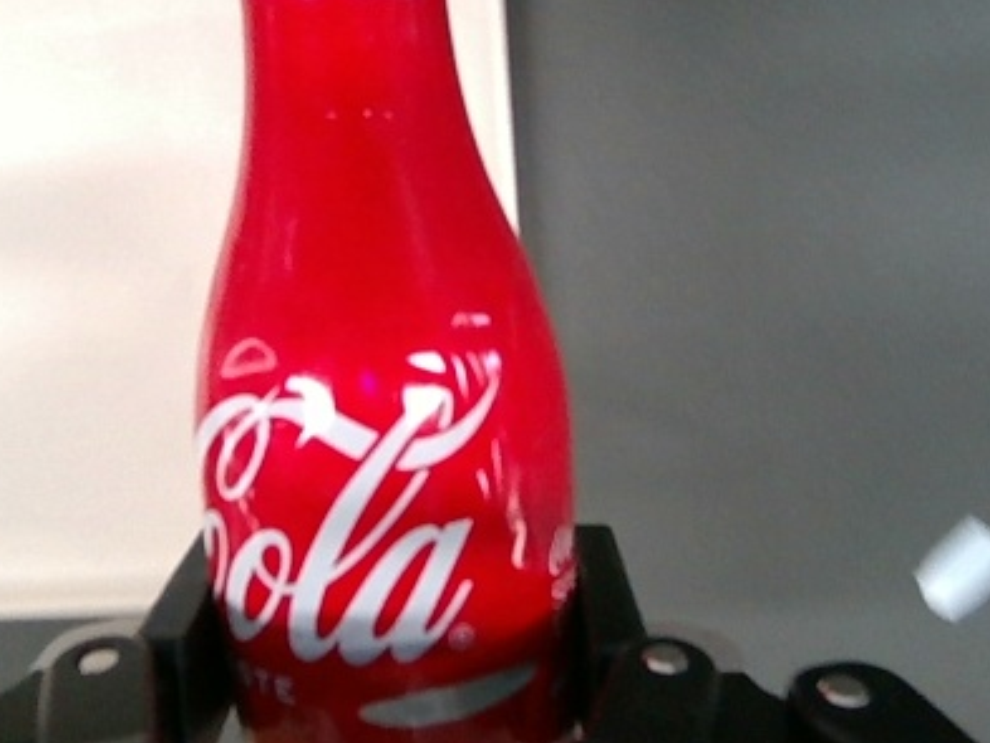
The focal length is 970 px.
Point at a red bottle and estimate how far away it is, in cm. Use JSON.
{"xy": [381, 439], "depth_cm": 10.4}
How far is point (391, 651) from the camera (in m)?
0.11
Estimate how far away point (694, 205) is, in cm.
29.4
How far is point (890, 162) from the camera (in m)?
0.29
